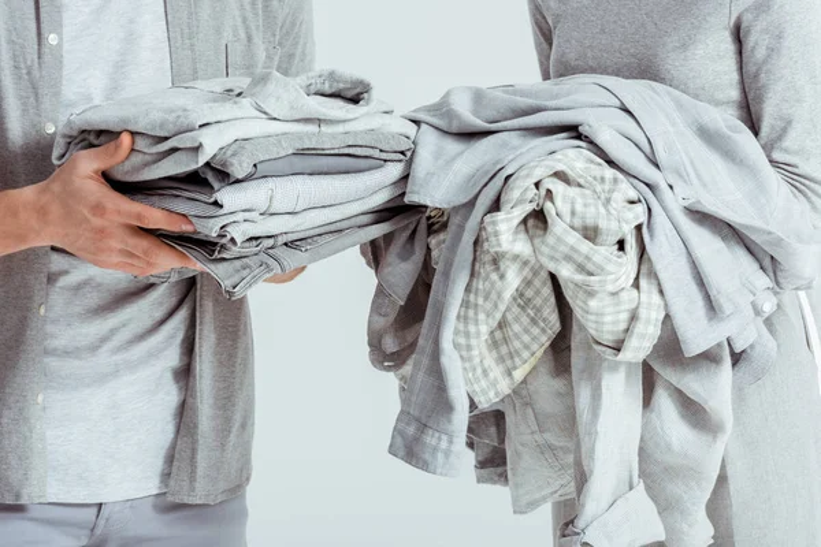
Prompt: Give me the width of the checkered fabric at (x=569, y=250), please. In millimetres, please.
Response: Roughly 207 mm.

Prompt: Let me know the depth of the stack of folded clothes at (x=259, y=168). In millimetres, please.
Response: Roughly 1660 mm.

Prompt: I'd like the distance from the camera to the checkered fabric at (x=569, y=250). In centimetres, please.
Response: Roughly 165.8 cm.

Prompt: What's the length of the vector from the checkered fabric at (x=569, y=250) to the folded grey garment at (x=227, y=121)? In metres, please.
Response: Roughly 0.360 m.

